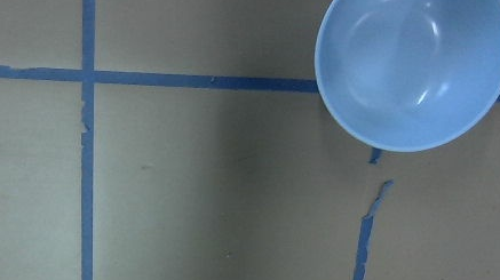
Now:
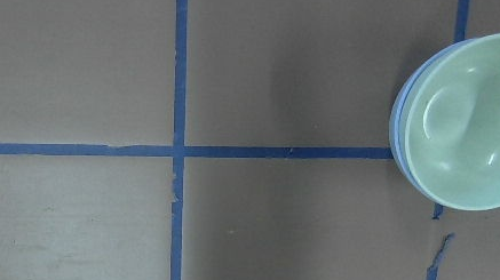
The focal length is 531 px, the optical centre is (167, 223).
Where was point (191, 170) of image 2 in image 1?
[102, 98]
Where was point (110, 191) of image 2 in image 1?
[14, 118]
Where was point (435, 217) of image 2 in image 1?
[372, 161]
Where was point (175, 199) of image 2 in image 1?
[85, 129]
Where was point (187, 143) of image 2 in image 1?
[96, 67]
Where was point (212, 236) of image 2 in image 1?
[125, 172]
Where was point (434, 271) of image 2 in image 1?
[369, 221]
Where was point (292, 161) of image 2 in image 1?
[214, 91]
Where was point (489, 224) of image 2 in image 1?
[431, 171]
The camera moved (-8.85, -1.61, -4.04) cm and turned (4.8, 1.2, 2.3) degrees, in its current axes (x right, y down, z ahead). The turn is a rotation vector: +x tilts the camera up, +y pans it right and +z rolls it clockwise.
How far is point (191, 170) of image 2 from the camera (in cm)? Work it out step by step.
In image 1: (102, 98)
Lens distortion: small
Without the rotation = (102, 98) rotated by (-4.8, -1.2, -2.3) degrees = (88, 147)
Shift in x = 88 - 191 = -103 px
Pixels from centre = 88 - 167 = -79 px
Depth = (focal length * move right - pixels from centre * move ahead) / shift = (531 * (-8.85) - (-79) * (-4.04)) / (-103) = (-4699.35 - 319.16) / (-103) = -5018.51 / (-103) = 48.7 cm
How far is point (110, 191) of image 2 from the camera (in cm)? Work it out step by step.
In image 1: (14, 118)
Lens distortion: small
Without the rotation = (14, 118) rotated by (-4.8, -1.2, -2.3) degrees = (1, 169)
Shift in x = 1 - 110 = -109 px
Pixels from centre = 1 - 167 = -166 px
Depth = (focal length * move right - pixels from centre * move ahead) / shift = (531 * (-8.85) - (-166) * (-4.04)) / (-109) = (-4699.35 - 670.64) / (-109) = -5369.99 / (-109) = 49.3 cm
